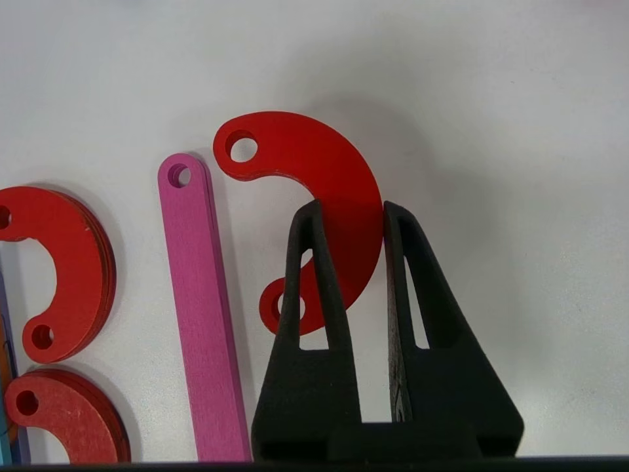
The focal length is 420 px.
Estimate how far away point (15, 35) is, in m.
0.176
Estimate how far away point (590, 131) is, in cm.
13.9
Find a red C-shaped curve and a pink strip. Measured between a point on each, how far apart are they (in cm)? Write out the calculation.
Red C-shaped curve: pixel (307, 155), depth ~ 12.7 cm
Pink strip: pixel (194, 246), depth ~ 15.3 cm
Offset in the image plane ~ 5.1 cm
Depth offset = 15.3 - 12.7 = 2.6 cm
Straight-line distance = sqrt(offset in the image plane**2 + depth offset**2) = sqrt(5.1**2 + 2.6**2) = 5.7 cm
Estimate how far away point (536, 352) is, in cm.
13.9
